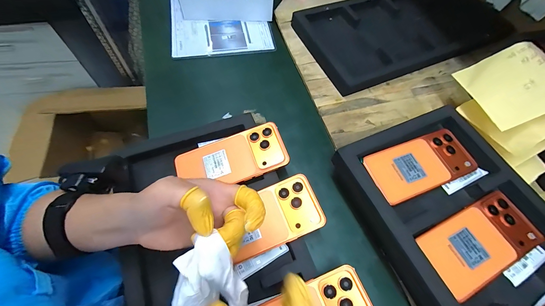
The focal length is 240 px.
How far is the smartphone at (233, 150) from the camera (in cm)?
34.8
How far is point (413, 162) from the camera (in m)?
0.34
